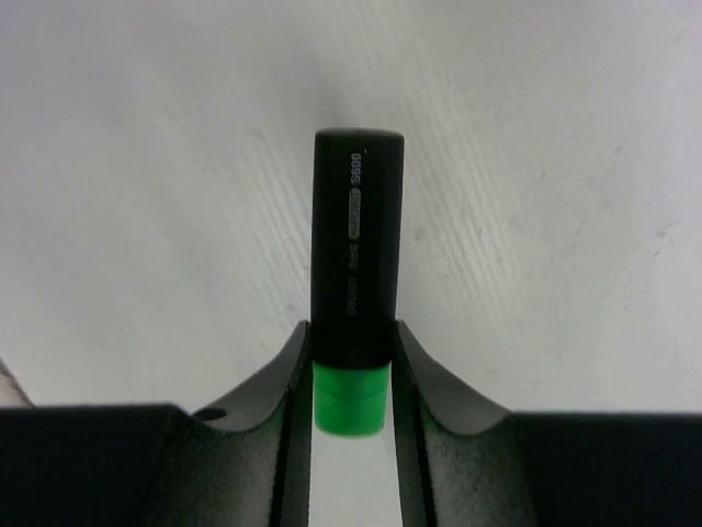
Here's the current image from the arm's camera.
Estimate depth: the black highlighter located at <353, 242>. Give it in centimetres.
12.0 centimetres
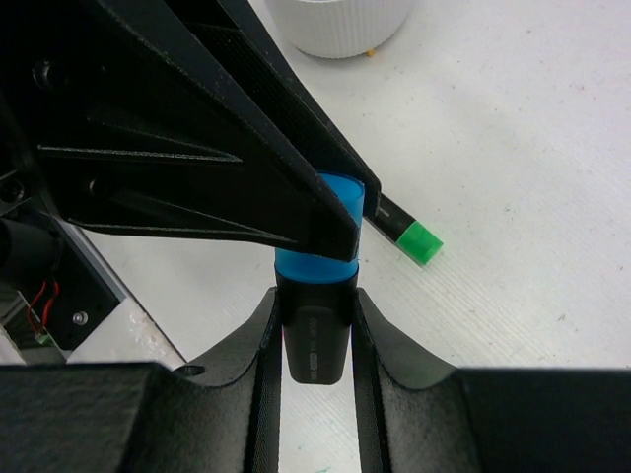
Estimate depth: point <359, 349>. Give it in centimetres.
12.0 centimetres
